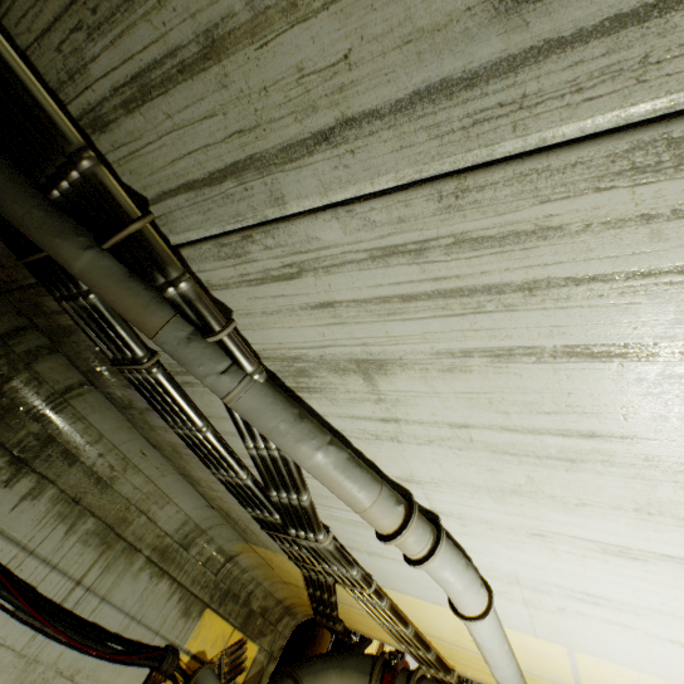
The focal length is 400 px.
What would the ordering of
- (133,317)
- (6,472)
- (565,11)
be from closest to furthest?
(565,11), (133,317), (6,472)

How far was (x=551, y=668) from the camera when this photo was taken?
3571 millimetres

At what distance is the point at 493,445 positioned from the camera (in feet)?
6.29

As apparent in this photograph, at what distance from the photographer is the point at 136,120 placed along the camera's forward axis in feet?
5.05

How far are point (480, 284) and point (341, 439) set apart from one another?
1432 mm

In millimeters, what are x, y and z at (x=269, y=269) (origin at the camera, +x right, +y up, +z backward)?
(-315, 318, -1768)

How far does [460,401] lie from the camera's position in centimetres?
181

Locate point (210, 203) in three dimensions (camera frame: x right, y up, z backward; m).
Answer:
(-0.54, 0.57, -1.66)

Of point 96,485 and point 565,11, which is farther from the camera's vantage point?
point 96,485

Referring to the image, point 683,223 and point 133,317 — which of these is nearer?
point 683,223

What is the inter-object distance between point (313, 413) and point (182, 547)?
351 cm

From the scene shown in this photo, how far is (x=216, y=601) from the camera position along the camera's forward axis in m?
5.15

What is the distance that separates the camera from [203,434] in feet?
9.93

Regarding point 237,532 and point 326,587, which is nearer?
point 326,587

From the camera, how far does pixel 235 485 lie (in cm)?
353

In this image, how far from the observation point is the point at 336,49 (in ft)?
3.60

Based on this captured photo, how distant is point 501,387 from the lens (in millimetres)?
1657

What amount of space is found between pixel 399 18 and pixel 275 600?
6.76 metres

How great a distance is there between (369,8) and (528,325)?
1065 mm

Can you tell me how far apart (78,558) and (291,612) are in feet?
11.4

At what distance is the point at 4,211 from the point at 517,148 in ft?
6.96

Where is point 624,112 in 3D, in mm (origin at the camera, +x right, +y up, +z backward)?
(670, 544, -928)

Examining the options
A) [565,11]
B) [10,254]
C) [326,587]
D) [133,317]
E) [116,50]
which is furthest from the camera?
[326,587]
